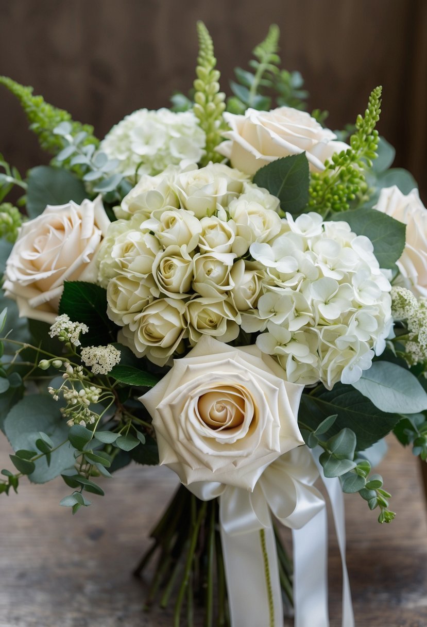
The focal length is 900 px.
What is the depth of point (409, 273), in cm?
55.4
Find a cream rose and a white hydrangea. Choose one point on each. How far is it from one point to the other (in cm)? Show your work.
Cream rose: at (223, 414), depth ~ 48.8 cm
White hydrangea: at (320, 301), depth ~ 49.3 cm
Difference in the image plane ~ 8.1 cm
Depth difference = 49.3 - 48.8 = 0.5 cm
Distance = sqrt(difference in the image plane**2 + depth difference**2) = sqrt(8.1**2 + 0.5**2) = 8.1 cm
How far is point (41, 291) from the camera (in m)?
0.56
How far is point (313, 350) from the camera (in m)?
0.50
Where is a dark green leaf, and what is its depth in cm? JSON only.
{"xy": [346, 413], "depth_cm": 54.9}
